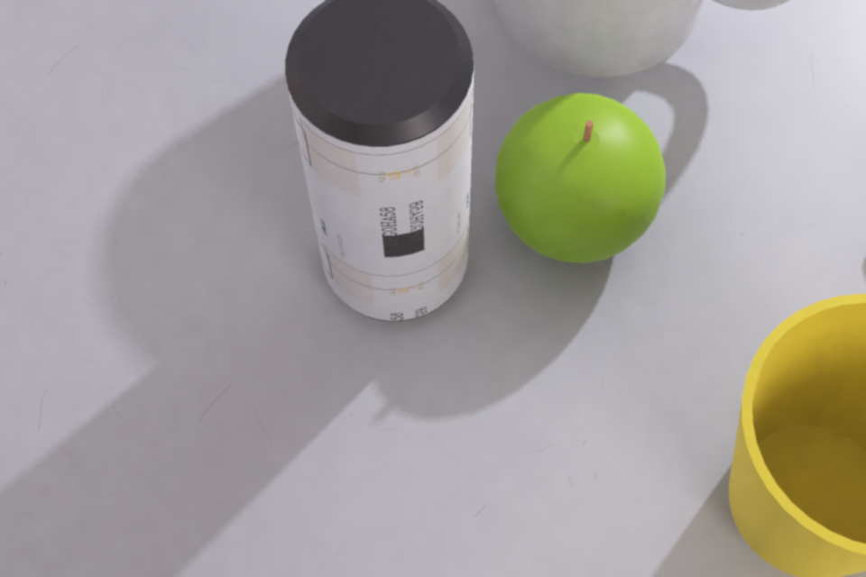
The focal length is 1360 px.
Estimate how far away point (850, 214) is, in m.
0.507
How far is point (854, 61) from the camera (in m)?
0.534
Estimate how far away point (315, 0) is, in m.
0.548
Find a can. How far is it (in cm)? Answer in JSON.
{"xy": [386, 149], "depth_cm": 37.4}
